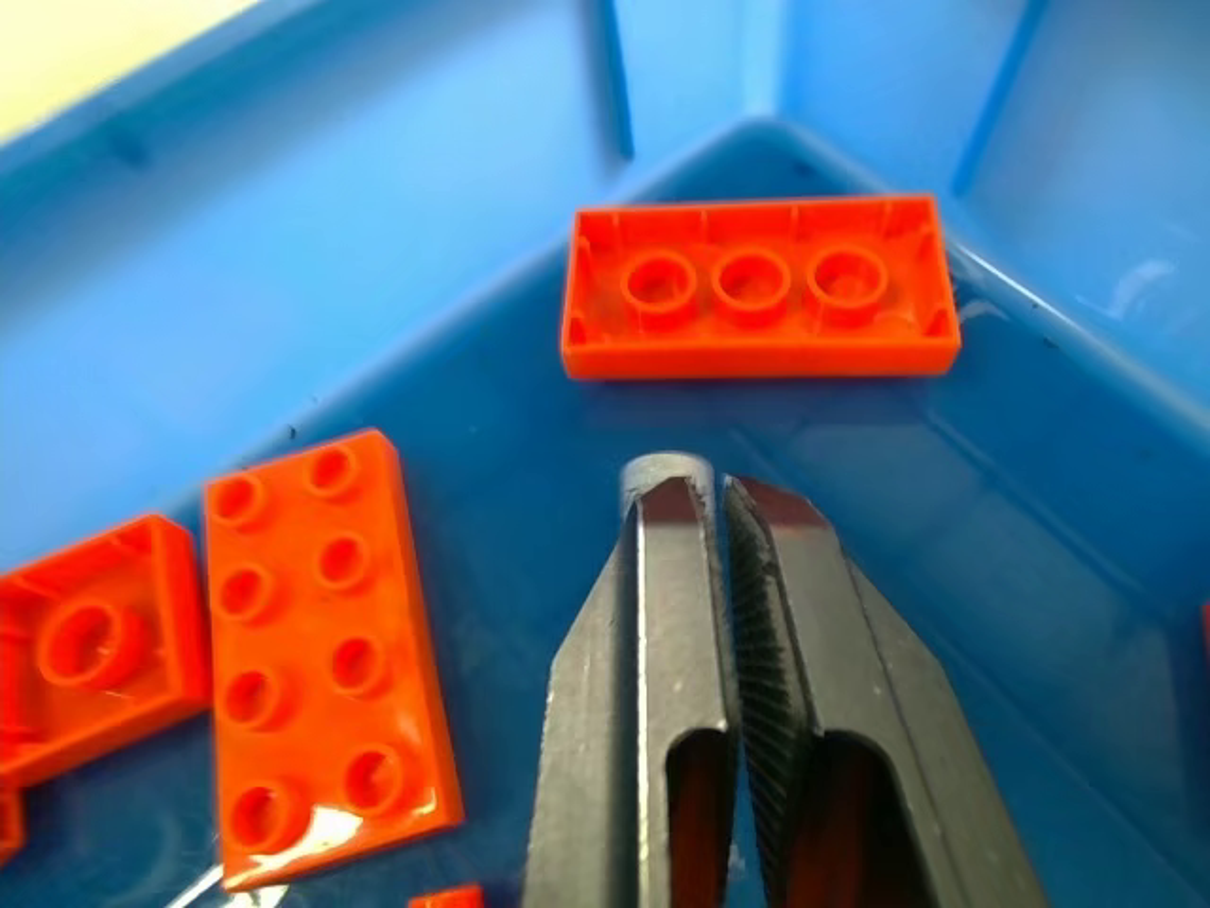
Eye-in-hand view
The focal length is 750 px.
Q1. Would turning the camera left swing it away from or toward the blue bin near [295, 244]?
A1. Toward

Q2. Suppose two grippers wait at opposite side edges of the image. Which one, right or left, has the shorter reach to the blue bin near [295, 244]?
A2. Left

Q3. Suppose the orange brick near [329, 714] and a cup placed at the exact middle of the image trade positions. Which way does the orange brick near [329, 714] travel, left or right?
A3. Right

